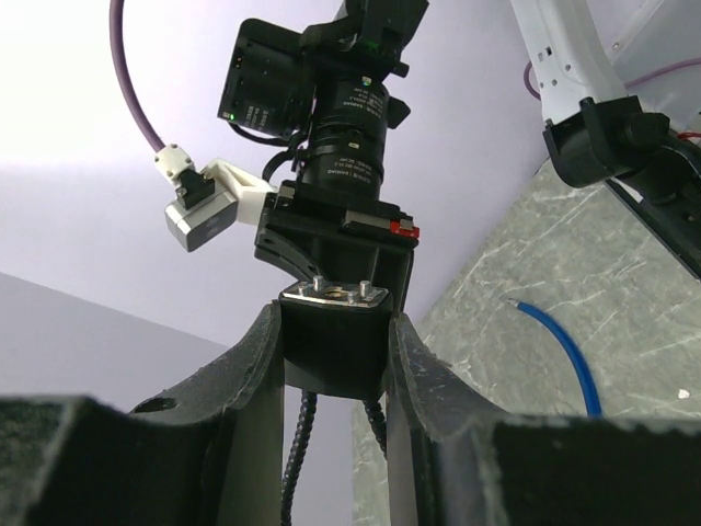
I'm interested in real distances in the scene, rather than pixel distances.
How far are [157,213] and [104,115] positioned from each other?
0.582 feet

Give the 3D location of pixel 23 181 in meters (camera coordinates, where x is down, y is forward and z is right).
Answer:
(-0.137, 0.804, -0.548)

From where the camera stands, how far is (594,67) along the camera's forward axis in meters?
0.428

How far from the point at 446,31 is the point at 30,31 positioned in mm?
582

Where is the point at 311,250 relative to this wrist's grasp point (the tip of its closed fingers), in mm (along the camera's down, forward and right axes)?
(-26, 153, -23)

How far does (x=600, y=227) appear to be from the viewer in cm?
57.1

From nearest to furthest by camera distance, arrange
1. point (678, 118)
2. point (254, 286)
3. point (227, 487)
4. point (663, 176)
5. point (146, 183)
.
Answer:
point (227, 487), point (663, 176), point (678, 118), point (146, 183), point (254, 286)

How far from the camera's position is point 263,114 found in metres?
0.321

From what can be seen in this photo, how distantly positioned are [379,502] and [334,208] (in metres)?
0.678

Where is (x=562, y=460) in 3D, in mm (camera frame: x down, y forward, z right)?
(13, 32, 14)

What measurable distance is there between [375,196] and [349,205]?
0.033 metres

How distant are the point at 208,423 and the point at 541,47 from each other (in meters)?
0.495

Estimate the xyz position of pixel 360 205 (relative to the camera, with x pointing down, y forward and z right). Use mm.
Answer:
(-36, 302, 7)

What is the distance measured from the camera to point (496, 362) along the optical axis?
0.660m

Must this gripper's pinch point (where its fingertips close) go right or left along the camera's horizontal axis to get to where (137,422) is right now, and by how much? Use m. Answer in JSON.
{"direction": "left", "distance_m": 0.017}

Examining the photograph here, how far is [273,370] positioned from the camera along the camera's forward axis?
0.311ft

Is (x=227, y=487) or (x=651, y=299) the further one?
(x=651, y=299)

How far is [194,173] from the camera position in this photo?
0.960ft

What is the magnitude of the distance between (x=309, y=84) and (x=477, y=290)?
53.7 cm

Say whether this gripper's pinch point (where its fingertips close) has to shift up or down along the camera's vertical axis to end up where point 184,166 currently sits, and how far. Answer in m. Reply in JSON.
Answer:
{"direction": "up", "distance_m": 0.077}

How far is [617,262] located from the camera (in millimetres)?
527

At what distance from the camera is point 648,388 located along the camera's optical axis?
436 millimetres

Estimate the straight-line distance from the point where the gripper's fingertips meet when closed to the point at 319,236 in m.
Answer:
0.156

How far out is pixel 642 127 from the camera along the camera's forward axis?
41.5cm

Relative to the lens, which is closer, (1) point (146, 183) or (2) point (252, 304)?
(1) point (146, 183)

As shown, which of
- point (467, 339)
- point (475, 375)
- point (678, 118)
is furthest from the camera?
point (467, 339)
